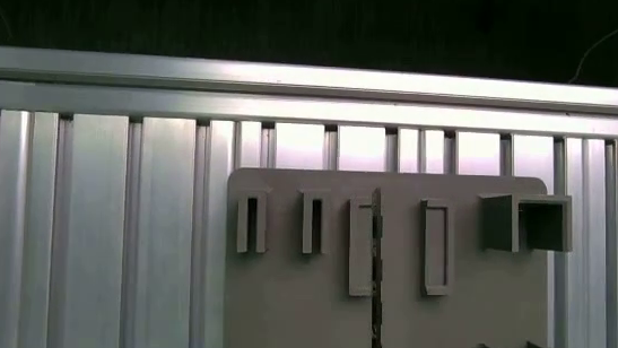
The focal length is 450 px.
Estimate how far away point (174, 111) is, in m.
0.270
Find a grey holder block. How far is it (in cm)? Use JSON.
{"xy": [550, 229], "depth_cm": 26.9}
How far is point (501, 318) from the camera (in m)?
0.288
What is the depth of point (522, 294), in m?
0.291
